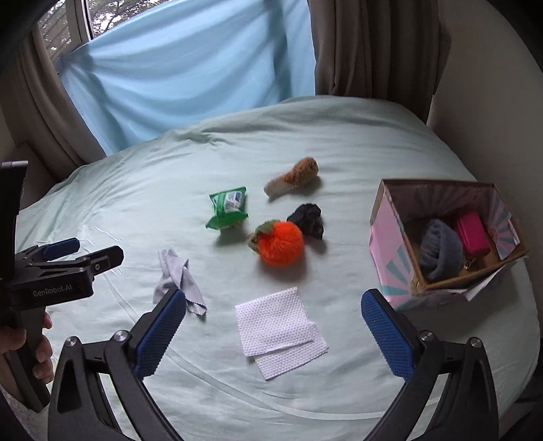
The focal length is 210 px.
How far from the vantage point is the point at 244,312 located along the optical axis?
0.935 ft

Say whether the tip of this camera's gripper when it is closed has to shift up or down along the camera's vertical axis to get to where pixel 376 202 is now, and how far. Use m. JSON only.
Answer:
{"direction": "up", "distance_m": 0.081}

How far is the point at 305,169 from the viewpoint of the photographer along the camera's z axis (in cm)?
37.9

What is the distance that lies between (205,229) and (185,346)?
0.703 ft

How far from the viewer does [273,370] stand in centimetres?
23.4

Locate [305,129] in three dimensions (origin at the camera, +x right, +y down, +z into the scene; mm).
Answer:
(96, -277, 516)

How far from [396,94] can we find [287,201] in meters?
0.768

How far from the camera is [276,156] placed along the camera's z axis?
47.1cm

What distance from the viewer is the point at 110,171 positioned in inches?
22.81

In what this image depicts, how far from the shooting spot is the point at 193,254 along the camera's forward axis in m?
0.351

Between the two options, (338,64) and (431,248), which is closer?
(431,248)

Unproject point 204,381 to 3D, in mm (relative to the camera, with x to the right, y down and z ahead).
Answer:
(-96, 218, 229)

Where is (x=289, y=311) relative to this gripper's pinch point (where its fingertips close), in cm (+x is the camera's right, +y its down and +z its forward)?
(2.5, 7.8, 15.0)

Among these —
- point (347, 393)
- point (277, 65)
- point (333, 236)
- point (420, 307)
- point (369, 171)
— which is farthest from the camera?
point (277, 65)

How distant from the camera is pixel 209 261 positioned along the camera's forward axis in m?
0.342

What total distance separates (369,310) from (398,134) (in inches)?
22.87

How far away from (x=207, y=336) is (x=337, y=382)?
197 mm

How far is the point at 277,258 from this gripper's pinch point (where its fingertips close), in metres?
0.162

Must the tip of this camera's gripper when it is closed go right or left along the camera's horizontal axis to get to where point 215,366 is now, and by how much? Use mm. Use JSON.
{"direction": "left", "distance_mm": 80}

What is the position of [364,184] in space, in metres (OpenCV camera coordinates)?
(0.193, -0.095, 0.389)

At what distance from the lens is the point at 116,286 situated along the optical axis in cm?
32.4

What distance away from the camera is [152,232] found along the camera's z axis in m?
0.390

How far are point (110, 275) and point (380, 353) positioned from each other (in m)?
0.512

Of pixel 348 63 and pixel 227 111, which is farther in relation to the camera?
pixel 227 111

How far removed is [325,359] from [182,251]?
0.300 meters

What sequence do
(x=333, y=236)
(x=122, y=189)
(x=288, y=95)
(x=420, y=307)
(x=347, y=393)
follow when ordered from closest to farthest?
(x=347, y=393) < (x=420, y=307) < (x=333, y=236) < (x=122, y=189) < (x=288, y=95)

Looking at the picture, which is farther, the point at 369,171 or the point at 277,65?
the point at 277,65
